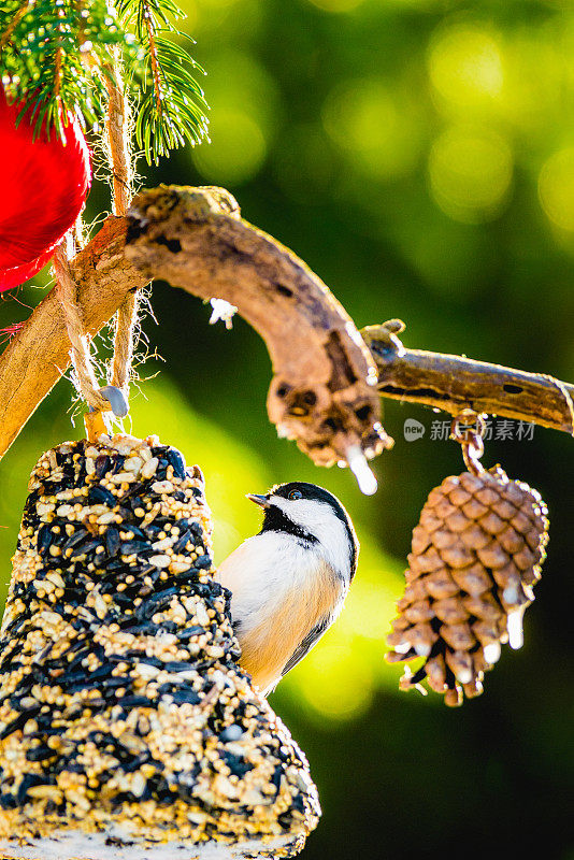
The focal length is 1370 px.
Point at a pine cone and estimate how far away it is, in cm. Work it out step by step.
Position in the image: (469, 581)
Endpoints: (432, 688), (503, 471)
Size in the image = √((503 - 432)² + (688 - 471)²) = 228 px
Actual size ≈ 8.7 cm
Distance from the camera = focal length · actual size / size in the image = 1370 · 8.7 / 228 = 52.3 cm
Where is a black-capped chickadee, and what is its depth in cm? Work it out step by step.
Position in the image: (289, 577)
Endpoints: (257, 685), (317, 487)
Size in the image = √((317 - 257)² + (685 - 487)²) = 207 px
Actual size ≈ 10.4 cm
Distance from the camera = focal length · actual size / size in the image = 1370 · 10.4 / 207 = 68.8 cm
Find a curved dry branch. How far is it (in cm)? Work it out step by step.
Position in the image: (274, 310)
Endpoints: (156, 189), (382, 447)
Size in the image = √((382 - 156)² + (447 - 189)²) = 343 px
Actual size ≈ 11.9 cm
Distance from the camera = focal length · actual size / size in the image = 1370 · 11.9 / 343 = 47.5 cm
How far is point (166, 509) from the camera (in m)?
0.57
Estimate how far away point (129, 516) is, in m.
0.57
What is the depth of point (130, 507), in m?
0.57
